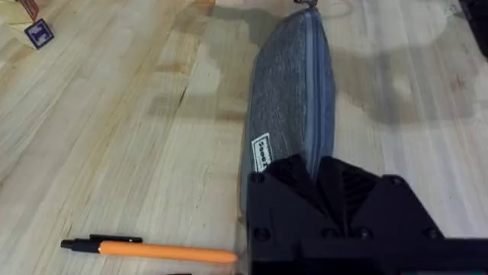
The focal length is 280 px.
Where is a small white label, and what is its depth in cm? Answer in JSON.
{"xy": [261, 145], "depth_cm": 23.2}
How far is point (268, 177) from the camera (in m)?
0.138
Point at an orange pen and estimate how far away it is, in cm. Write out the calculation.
Position in the image: (104, 244)
Edges: (62, 241), (235, 254)
Size in pixels = sqrt((235 - 62)**2 + (254 - 241)**2) = 173 px
True size ~ 14.4 cm
Depth = focal length * true size / size in pixels = 280 * 14.4 / 173 = 23.3 cm
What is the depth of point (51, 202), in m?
0.254
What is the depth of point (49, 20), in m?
0.390
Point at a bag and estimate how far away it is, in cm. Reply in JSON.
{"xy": [292, 101], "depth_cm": 21.5}
